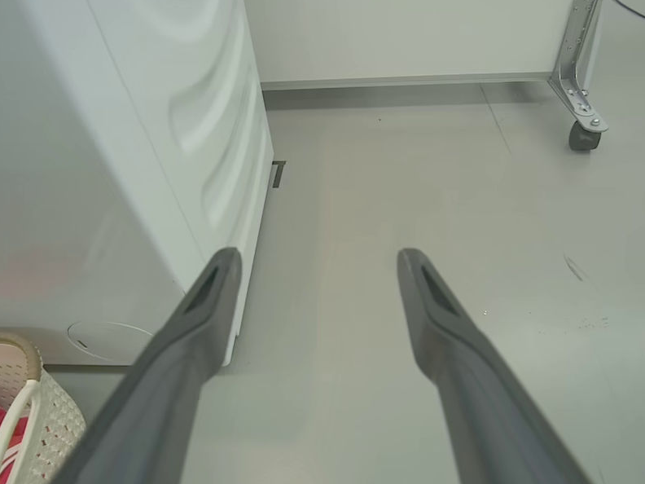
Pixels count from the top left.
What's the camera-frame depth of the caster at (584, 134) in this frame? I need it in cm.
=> Around 72.6 centimetres.
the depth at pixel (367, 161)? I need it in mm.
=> Around 787 millimetres.
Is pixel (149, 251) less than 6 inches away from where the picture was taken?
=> No.
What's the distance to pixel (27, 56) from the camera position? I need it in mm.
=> Around 201 millimetres.
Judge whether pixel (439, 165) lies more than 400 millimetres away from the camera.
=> Yes.
